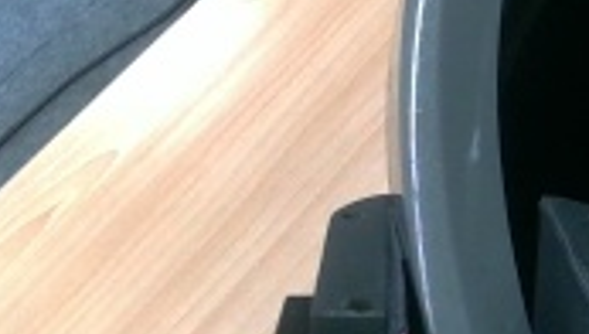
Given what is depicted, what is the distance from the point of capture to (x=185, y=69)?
49.7cm

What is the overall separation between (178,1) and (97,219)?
953mm

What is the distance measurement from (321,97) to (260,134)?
44 mm

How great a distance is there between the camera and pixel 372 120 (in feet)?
1.461

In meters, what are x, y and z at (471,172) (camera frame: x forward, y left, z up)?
(0.087, -0.021, -0.001)

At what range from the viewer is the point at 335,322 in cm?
7.6

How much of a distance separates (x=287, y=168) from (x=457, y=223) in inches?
14.22

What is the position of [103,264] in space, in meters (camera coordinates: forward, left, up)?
(0.444, 0.108, -0.057)

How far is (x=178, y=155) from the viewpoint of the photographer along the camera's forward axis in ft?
1.533

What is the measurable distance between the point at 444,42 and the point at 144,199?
382 millimetres

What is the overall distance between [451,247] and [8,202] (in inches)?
17.37

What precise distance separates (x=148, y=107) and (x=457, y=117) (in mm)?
416

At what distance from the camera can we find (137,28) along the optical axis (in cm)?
134.8

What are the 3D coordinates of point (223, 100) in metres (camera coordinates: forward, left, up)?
(0.479, 0.042, 0.041)

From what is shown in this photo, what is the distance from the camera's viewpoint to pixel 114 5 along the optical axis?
1.385m

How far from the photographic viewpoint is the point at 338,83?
1.521 ft

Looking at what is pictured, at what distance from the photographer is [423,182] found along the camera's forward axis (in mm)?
87

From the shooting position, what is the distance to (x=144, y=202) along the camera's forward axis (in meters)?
0.457
